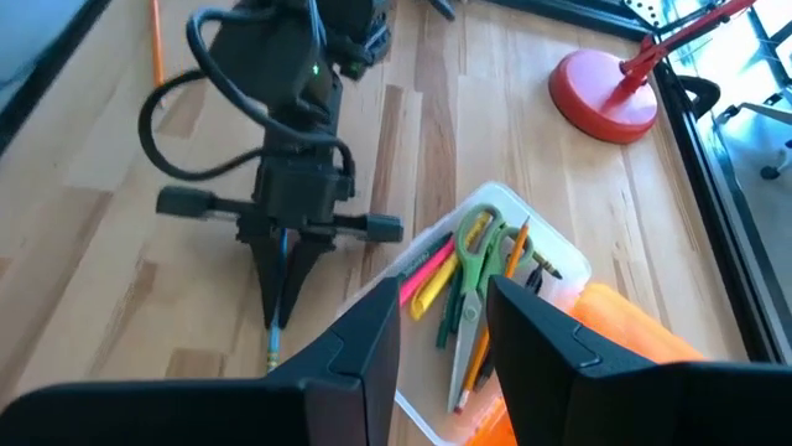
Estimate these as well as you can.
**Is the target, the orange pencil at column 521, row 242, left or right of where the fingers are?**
Right

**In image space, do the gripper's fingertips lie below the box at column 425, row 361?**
No

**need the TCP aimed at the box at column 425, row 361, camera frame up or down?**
Down

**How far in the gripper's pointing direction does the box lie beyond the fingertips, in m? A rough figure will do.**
0.17 m

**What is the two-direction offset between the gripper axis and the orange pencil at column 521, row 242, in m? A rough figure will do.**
0.10 m to the right and 0.09 m down

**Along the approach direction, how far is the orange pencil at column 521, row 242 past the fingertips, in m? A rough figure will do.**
0.25 m

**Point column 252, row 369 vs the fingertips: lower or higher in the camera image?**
Lower

